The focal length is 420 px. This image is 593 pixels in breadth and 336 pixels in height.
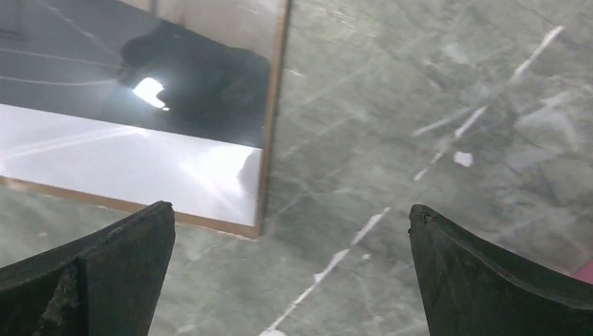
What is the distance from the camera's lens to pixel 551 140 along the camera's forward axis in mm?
162

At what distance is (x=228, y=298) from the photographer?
210 millimetres

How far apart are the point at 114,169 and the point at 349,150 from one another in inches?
4.60

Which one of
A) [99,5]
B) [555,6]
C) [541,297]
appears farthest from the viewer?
[99,5]

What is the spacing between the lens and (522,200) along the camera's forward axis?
0.169 meters

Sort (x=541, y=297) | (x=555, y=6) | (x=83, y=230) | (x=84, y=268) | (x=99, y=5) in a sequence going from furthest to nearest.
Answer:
(x=83, y=230)
(x=99, y=5)
(x=555, y=6)
(x=84, y=268)
(x=541, y=297)

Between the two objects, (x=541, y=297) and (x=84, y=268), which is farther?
(x=84, y=268)

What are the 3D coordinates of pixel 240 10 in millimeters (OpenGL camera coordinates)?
(-24, 68, -177)

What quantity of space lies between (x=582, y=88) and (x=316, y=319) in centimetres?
15.2

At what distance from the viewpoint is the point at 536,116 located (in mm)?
162

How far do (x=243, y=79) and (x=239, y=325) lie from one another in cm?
12.3

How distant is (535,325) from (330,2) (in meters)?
0.141

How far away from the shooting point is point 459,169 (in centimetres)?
17.2

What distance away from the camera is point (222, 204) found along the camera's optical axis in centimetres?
19.9

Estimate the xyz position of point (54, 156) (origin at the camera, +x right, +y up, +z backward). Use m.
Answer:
(-0.121, 0.006, -0.210)

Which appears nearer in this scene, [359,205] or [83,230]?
[359,205]

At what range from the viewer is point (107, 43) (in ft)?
0.624

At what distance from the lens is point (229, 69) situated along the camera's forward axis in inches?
7.25

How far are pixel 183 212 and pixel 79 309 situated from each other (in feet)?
0.380

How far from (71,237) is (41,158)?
44mm

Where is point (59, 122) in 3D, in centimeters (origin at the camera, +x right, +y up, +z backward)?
(-11.6, 2.2, -20.5)

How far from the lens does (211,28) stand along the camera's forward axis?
7.14 inches

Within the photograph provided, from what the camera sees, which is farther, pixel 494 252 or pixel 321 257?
pixel 321 257
